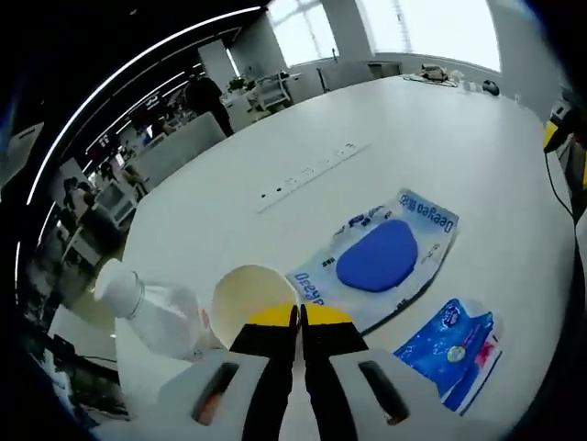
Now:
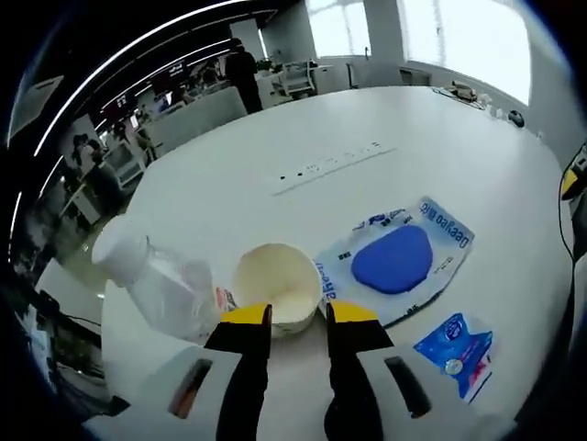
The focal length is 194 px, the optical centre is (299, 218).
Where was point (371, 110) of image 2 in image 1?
[343, 111]
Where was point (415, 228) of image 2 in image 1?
[396, 222]
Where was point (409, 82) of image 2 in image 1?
[380, 74]
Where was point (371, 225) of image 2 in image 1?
[351, 227]
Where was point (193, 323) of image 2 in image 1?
[189, 344]
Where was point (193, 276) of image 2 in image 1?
[181, 302]
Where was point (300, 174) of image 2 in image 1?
[279, 189]
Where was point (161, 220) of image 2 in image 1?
[158, 254]
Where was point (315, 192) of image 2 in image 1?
[296, 204]
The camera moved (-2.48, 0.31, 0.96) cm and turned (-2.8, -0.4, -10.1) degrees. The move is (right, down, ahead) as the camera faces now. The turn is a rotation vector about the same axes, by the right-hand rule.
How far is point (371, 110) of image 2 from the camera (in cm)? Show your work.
Same point in image 1: (343, 111)
Lens distortion: too large to triangulate
Depth by eye ~ 56.1 cm
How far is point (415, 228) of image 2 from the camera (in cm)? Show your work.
Same point in image 1: (396, 222)
Lens distortion: too large to triangulate
Depth by eye ~ 21.9 cm
